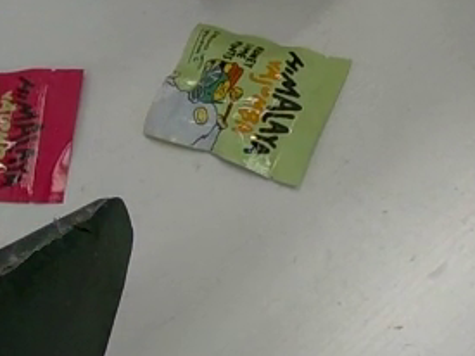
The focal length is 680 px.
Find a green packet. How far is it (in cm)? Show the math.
Position in the image: (251, 101)
Edge pixels: (173, 72), (323, 124)
Apparent span = sqrt((323 - 173)^2 + (124 - 72)^2) = 159 px
Real span: about 10.1 cm
Distance from the camera = focal length * real span / apparent span = 680 * 10.1 / 159 = 43.2 cm
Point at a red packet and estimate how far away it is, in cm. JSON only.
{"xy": [0, 139], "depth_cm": 41.5}
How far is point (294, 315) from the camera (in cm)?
36.6
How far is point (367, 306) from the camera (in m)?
0.365
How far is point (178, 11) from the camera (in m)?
0.453
